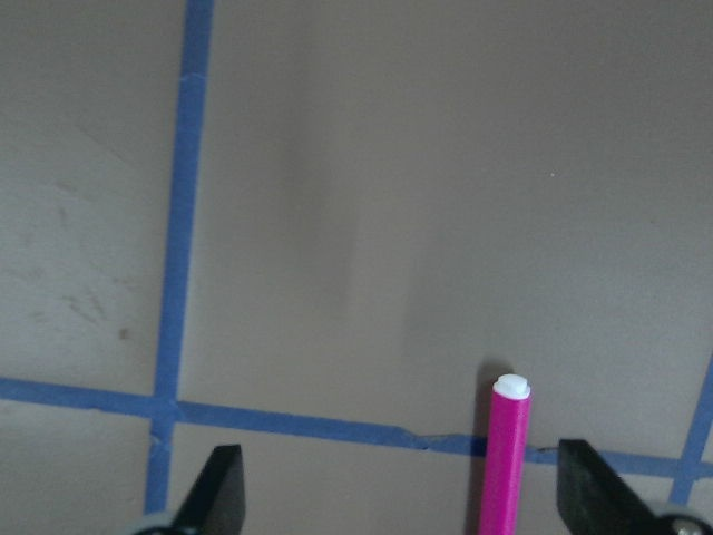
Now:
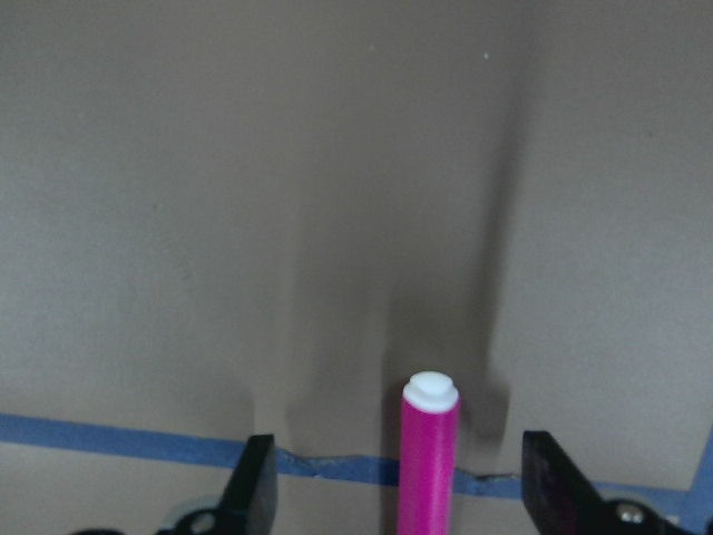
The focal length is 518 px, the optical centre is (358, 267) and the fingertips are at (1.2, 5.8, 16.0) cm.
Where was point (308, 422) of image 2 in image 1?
[424, 410]
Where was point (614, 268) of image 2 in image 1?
[629, 305]
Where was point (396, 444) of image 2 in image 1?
[485, 424]
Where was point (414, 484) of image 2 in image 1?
[498, 456]
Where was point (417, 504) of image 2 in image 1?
[499, 473]
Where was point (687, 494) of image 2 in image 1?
[679, 461]
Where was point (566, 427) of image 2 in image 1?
[598, 413]
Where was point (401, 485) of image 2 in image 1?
[487, 457]
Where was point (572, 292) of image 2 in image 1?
[602, 320]
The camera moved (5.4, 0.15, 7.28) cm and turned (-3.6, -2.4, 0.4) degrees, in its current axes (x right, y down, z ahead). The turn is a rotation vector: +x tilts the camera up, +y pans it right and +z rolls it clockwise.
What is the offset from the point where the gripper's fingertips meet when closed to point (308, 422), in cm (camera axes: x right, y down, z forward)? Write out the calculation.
In image 1: (424, 410)
Lens distortion: small
With the camera's turn undone = (424, 410) rotated by (3.6, 2.4, -0.4) degrees = (446, 376)
Parallax in x = 446 − 308 = 138 px
Pixels from centre = 446 − 358 = 88 px
Depth = (focal length × move right − pixels from centre × move ahead) / parallax = (518 × 5.4 − 88 × 7.28) / 138 = (2797.2 − 640.64) / 138 = 2156.56 / 138 = 15.6 cm
Right of the camera = (x − centre x) × depth / focal length = (308 − 358) × 15.6 / 518 = -1.5 cm
Down from the camera = (y − centre y) × depth / focal length = (422 − 267) × 15.6 / 518 = 4.7 cm
From the fingertips = (right, down, depth) − fingertips = (-1.5, 4.7, 15.6) − (1.2, 5.8, 16.0) = (-2.7, -1.1, -0.4) cm
Between the fingers? maybe
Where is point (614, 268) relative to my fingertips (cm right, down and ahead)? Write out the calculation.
In image 1: (629, 305)
Lens distortion: small
With the camera's turn undone = (629, 305) rotated by (3.6, 2.4, -0.4) degrees = (657, 271)
Parallax in x = 657 − 614 = 43 px
Pixels from centre = 657 − 358 = 299 px
Depth = (focal length × move right − pixels from centre × move ahead) / parallax = (518 × 5.4 − 299 × 7.28) / 43 = (2797.2 − 2176.72) / 43 = 620.48 / 43 = 14.4 cm
Right of the camera = (x − centre x) × depth / focal length = (614 − 358) × 14.4 / 518 = 7.1 cm
Down from the camera = (y − centre y) × depth / focal length = (268 − 267) × 14.4 / 518 = 0.0 cm
From the fingertips = (right, down, depth) − fingertips = (7.1, 0.0, 14.4) − (1.2, 5.8, 16.0) = (5.9, -5.8, -1.6) cm
Between the fingers? no
